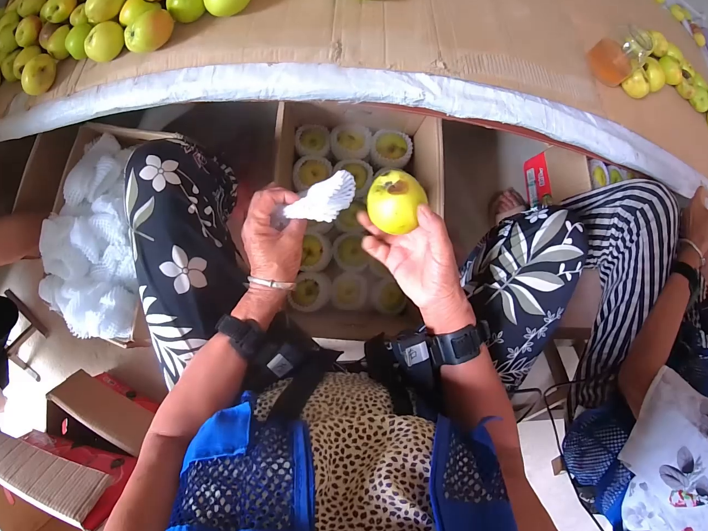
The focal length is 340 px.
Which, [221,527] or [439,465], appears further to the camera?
[439,465]

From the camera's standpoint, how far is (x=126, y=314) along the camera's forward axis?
479 millimetres

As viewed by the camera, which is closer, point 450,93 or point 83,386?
point 450,93

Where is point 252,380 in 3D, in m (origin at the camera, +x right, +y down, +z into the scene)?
(-0.107, 0.124, 0.335)

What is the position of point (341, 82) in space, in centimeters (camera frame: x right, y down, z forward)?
(-1.3, -21.2, 34.9)

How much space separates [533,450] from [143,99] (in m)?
1.252

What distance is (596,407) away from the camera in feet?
1.331

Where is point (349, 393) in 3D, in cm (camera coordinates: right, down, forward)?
(-0.3, 13.3, 33.3)

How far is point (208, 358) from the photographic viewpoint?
1.012 ft

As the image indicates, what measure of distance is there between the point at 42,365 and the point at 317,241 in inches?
38.54

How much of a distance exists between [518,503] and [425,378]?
0.171 metres

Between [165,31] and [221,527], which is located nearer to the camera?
[221,527]

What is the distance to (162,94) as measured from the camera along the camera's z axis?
0.334 m

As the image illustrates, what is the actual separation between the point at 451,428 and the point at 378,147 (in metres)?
0.543

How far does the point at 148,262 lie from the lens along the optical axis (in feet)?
0.969

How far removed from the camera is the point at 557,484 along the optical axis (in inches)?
30.84

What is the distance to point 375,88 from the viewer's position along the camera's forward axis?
35.1 centimetres

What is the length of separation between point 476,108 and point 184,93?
1.181 feet

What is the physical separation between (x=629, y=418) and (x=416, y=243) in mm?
445

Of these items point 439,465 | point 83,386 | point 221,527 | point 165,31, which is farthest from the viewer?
point 83,386

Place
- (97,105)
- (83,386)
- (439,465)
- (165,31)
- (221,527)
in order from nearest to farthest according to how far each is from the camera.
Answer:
(221,527)
(439,465)
(165,31)
(97,105)
(83,386)

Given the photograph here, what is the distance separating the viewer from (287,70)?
34.2cm

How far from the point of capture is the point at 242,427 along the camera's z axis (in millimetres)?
241
